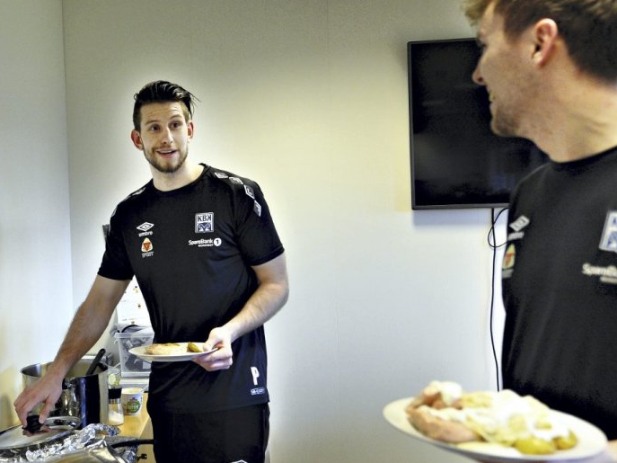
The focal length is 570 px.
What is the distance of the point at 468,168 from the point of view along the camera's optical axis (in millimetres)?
2688

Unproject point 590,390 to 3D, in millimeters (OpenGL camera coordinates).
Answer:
(441, -249, -887)

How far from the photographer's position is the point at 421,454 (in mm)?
2798

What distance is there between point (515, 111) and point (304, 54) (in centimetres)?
189

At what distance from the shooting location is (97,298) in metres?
1.96

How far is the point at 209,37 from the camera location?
2768mm

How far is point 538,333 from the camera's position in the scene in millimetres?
971

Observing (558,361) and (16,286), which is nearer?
(558,361)

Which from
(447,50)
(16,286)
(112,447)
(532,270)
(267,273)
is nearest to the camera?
(532,270)

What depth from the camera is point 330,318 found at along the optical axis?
9.16 ft

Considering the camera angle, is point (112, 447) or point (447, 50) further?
point (447, 50)

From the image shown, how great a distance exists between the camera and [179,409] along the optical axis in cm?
174

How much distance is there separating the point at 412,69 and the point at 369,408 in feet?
5.39

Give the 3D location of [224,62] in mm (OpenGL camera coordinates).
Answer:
(-403, 815, -2770)

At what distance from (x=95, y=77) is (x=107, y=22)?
27 centimetres

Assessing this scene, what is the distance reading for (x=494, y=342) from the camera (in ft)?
8.98

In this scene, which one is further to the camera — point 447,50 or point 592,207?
point 447,50

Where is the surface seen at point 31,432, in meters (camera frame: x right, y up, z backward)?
(-0.80, -0.58, -1.67)

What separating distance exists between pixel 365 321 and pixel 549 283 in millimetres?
1859

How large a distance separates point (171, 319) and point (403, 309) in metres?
1.32

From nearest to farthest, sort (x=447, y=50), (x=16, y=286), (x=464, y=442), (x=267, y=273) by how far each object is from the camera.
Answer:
(x=464, y=442)
(x=267, y=273)
(x=16, y=286)
(x=447, y=50)

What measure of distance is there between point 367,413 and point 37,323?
1554 millimetres

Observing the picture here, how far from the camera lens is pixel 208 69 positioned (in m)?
2.77
